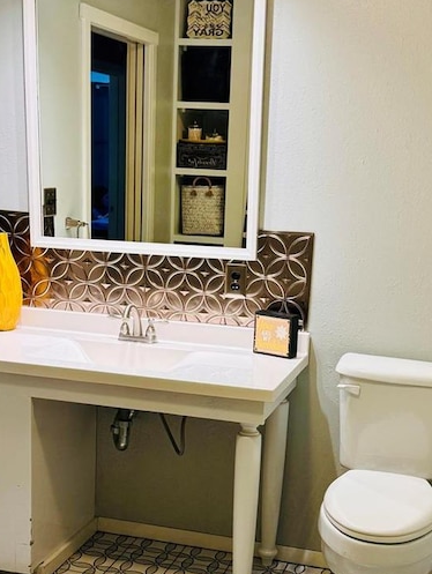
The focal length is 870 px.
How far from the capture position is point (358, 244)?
9.60ft

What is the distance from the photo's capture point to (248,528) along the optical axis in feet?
8.75

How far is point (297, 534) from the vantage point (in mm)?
3136

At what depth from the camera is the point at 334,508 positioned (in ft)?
7.99

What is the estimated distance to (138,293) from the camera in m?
3.18

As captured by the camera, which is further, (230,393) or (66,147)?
(66,147)

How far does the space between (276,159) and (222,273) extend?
1.43ft

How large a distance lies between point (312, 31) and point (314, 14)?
5cm

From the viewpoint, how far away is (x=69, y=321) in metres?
3.23

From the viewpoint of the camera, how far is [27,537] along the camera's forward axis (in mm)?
2838

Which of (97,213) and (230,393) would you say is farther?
(97,213)

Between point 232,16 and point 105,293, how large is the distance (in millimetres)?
1065

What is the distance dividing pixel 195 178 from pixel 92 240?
46 centimetres

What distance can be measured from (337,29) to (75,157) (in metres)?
1.02

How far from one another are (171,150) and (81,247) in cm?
50

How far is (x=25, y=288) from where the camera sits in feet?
10.8

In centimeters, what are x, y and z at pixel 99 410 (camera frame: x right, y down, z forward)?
(-44, 47, 330)

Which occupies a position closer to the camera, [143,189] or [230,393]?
[230,393]

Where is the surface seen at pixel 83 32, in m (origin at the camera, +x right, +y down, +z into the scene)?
(-0.46, -0.88, 3.09)

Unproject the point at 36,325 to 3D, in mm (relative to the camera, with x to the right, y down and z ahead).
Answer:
(-676, 145, 3275)

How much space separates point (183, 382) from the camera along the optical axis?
2.56 meters
